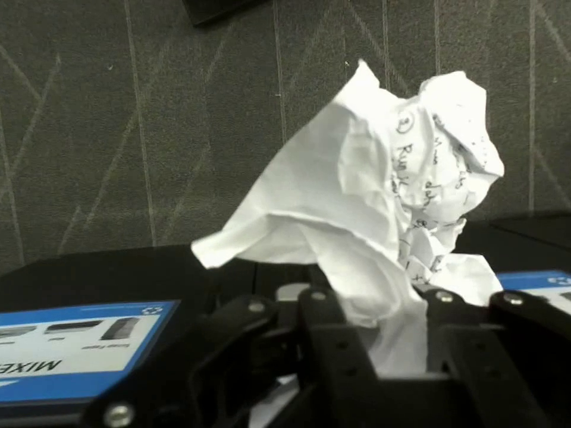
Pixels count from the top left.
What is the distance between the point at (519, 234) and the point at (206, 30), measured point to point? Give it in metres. 0.73 m
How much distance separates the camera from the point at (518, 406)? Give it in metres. 0.08 m
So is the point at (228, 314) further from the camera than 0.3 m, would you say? Nope
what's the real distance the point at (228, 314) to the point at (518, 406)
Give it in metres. 0.07 m
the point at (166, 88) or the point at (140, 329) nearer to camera The point at (140, 329)
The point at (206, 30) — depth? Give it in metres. 0.92 m
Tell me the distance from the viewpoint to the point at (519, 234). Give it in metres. 0.80 m
